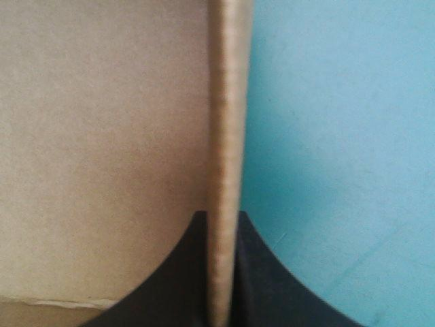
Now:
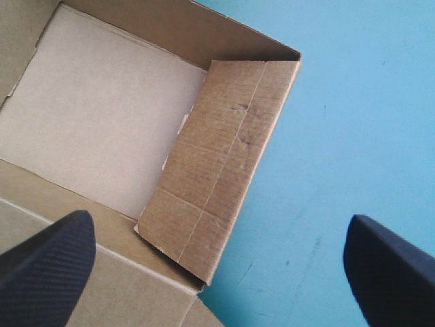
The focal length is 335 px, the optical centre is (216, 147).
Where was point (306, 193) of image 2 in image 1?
[368, 234]
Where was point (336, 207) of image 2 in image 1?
[421, 265]
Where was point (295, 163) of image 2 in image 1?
[356, 180]
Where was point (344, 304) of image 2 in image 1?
out of view
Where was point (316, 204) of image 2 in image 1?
[385, 255]
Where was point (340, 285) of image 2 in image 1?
out of view
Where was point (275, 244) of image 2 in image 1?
hidden
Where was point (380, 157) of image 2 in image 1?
out of view
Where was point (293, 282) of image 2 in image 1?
out of view
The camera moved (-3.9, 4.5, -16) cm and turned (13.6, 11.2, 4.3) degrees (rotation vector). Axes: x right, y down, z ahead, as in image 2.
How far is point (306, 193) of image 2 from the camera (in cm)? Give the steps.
Same point in image 1: (368, 234)
Lens distortion: small
Without the rotation = (368, 234) rotated by (-13.6, -11.2, -4.3) degrees = (313, 307)
Parallax in y = 307 − 193 = 114 px
Pixels from centre = 307 − 147 = 160 px
Depth = (focal length × move down − pixels from centre × move ahead) / parallax = (335 × 4.5 − 160 × (-16)) / 114 = (1507.5 − (-2560)) / 114 = 4067.5 / 114 = 35.7 cm
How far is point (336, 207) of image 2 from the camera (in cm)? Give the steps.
Same point in image 1: (421, 265)
Lens distortion: small
Without the rotation = (421, 265) rotated by (-13.6, -11.2, -4.3) degrees = (367, 332)
Parallax in y = 332 − 207 = 125 px
Pixels from centre = 332 − 147 = 185 px
Depth = (focal length × move down − pixels from centre × move ahead) / parallax = (335 × 4.5 − 185 × (-16)) / 125 = (1507.5 − (-2960)) / 125 = 4467.5 / 125 = 35.7 cm
